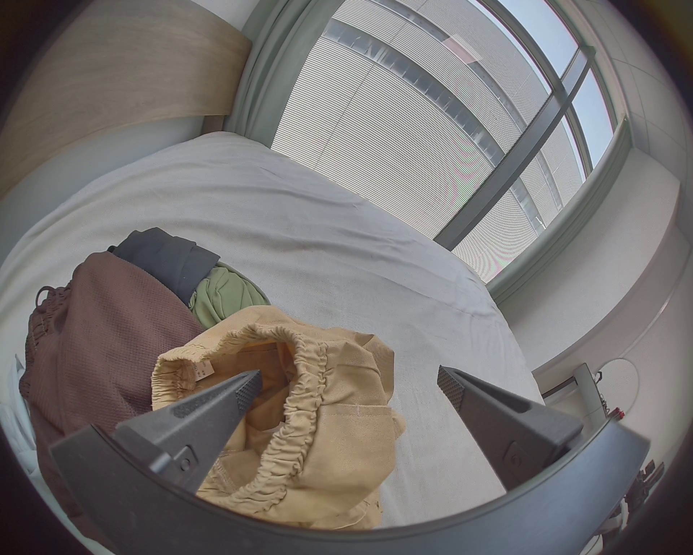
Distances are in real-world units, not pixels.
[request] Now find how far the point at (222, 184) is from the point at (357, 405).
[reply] The point at (357, 405) and the point at (222, 184) are 21.1 inches apart.
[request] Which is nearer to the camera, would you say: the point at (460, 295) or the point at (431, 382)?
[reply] In the depth comparison of the point at (460, 295) and the point at (431, 382), the closer one is the point at (431, 382).
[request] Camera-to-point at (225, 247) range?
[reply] The point at (225, 247) is at a depth of 11.3 inches.
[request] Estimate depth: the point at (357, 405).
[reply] The depth at the point at (357, 405) is 4.3 inches.
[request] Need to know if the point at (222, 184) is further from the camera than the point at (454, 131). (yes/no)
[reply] No
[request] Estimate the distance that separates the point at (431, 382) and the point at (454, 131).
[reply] Straight-line distance, the point at (431, 382) to the point at (454, 131): 52.2 inches.
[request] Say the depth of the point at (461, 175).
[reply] The depth of the point at (461, 175) is 41.8 inches.
